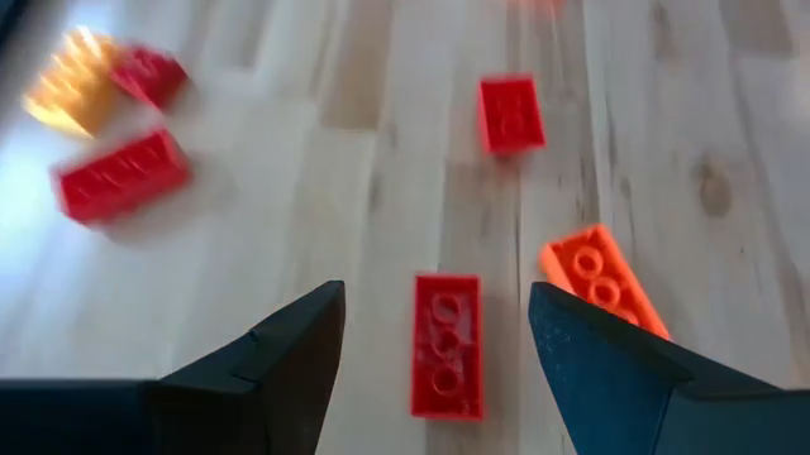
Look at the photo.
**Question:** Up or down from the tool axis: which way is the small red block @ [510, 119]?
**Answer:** up

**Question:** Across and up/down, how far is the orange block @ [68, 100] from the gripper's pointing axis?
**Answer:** 22.2 cm left; 4.6 cm up

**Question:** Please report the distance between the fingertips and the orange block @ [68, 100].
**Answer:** 28.2 cm

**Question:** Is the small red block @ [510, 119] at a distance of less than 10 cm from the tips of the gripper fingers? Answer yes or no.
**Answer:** no

